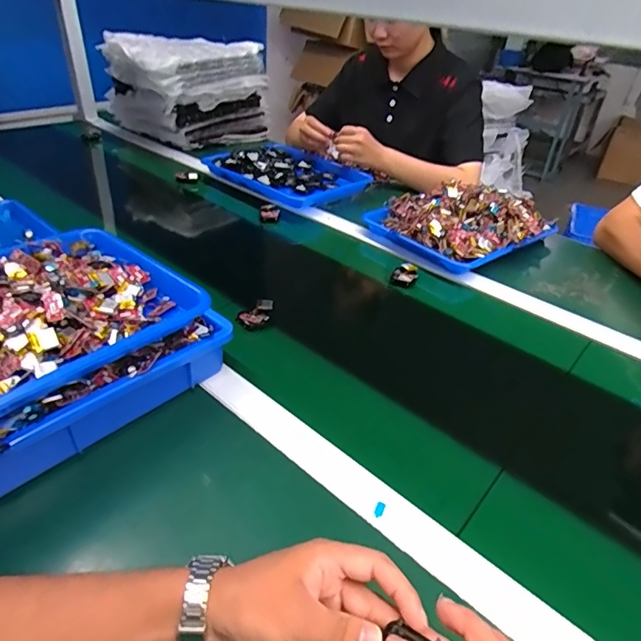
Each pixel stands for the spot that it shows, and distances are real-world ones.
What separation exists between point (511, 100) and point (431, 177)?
27.88 inches

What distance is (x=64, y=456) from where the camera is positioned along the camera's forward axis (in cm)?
43.1

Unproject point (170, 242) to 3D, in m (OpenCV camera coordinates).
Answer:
(-0.499, -0.261, 1.578)

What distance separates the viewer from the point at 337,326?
143.9cm

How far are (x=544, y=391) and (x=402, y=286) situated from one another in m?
0.56

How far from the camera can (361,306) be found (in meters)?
1.39

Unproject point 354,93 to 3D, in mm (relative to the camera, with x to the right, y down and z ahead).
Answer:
(82, -554, 1157)

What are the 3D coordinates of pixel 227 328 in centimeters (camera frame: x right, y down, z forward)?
(-10.0, 0.9, 51.1)

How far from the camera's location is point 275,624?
0.27 metres

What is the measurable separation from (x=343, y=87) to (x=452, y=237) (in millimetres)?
592

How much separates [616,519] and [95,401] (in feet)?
3.17

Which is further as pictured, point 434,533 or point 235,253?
point 235,253

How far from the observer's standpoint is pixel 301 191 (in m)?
0.97

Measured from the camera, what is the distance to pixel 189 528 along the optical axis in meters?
0.43

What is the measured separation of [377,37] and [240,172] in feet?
1.34

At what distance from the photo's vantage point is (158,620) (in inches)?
11.42

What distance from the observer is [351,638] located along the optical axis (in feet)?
0.93

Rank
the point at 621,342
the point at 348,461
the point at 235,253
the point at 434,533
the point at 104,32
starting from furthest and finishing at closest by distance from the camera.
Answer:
the point at 235,253, the point at 104,32, the point at 621,342, the point at 348,461, the point at 434,533

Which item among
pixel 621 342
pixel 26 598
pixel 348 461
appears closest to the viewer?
pixel 26 598

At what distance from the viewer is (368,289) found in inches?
53.62

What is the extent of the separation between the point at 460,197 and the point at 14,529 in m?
0.81

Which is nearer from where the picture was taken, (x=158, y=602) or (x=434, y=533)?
(x=158, y=602)
